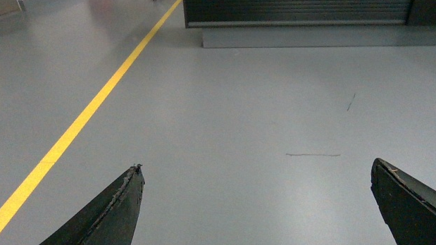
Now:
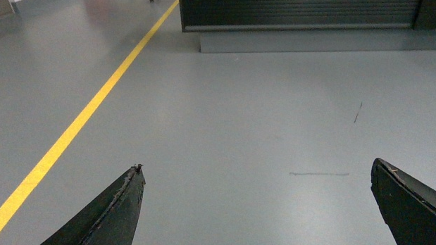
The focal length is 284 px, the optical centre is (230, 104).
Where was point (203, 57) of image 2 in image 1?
[205, 52]
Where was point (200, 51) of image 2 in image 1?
[202, 46]
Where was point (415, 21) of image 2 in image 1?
[408, 18]
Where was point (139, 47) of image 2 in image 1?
[143, 43]
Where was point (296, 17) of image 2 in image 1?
[295, 14]
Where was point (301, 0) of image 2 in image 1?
out of view
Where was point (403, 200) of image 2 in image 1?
on the gripper
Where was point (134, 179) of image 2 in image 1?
on the gripper
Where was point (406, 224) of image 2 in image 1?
on the gripper
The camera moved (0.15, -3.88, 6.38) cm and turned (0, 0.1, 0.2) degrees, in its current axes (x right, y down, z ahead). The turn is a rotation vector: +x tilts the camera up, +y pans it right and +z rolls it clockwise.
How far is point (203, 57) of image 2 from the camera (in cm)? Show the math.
Match in image 1: (205, 52)
Lens distortion: small
With the camera's turn undone = (205, 52) rotated by (0, -0.1, -0.2) degrees = (204, 52)
Disparity in y = 52 - 57 = -5 px, too small to triangulate
Depth ≈ 166.8 cm
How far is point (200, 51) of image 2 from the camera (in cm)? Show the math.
Match in image 1: (202, 46)
Lens distortion: small
With the camera's turn undone = (202, 46) rotated by (0, -0.1, -0.2) degrees = (201, 46)
Disparity in y = 46 - 51 = -5 px, too small to triangulate
Depth ≈ 176.1 cm
